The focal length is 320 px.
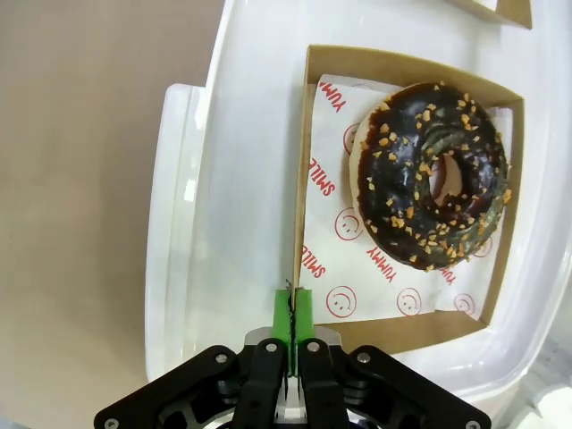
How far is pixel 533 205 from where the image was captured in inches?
7.50

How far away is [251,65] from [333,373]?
0.127 metres

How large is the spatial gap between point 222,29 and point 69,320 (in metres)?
0.178

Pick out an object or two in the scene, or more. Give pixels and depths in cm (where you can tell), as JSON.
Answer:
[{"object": "paper boat", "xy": [407, 61], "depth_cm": 12.1}, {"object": "chocolate donut", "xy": [433, 174]}]

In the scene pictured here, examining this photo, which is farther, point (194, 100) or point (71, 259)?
point (71, 259)

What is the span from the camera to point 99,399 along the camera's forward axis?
17.2cm

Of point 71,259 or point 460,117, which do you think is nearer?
point 460,117

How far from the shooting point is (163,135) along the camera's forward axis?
0.122 meters

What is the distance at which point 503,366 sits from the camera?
21.7 cm

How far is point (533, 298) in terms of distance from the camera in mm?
213

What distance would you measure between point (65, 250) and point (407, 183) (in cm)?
17.4

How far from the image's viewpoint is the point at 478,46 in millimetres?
153

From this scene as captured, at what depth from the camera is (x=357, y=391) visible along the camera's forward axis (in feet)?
0.306

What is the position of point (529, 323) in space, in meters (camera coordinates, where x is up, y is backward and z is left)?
(-0.088, -0.215, -0.211)

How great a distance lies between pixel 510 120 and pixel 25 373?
1.217ft

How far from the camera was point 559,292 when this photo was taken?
0.656 ft

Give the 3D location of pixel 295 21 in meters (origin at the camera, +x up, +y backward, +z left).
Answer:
(0.095, -0.134, -0.004)

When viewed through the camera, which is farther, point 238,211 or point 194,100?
point 238,211
